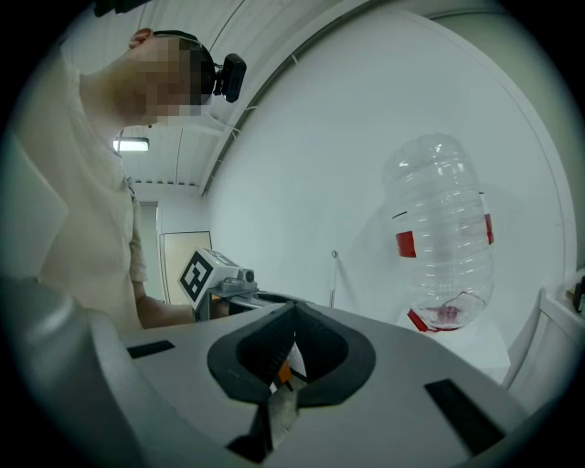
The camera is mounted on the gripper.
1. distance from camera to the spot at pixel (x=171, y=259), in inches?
approximately 79.2 inches
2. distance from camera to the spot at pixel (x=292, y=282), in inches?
approximately 34.0 inches
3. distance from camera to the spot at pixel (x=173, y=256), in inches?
approximately 80.8 inches
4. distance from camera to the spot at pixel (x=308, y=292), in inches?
approximately 30.5 inches
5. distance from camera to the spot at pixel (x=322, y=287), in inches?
approximately 27.7 inches
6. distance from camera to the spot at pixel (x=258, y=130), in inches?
approximately 44.9 inches
